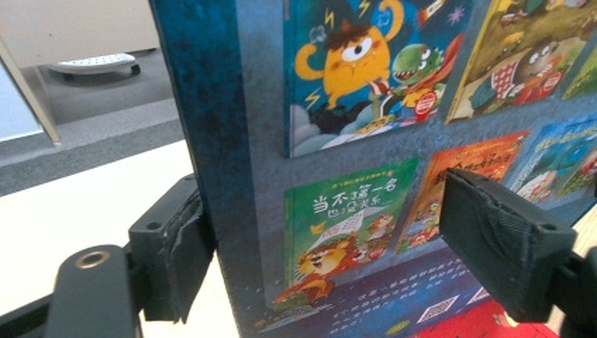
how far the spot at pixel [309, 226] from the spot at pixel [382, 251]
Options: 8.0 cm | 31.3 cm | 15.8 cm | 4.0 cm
4.0 cm

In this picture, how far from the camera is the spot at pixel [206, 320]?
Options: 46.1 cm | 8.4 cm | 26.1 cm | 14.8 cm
26.1 cm

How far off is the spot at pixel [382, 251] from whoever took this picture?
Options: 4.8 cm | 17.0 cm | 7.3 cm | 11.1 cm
11.1 cm

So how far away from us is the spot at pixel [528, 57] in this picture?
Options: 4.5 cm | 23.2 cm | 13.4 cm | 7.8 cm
7.8 cm

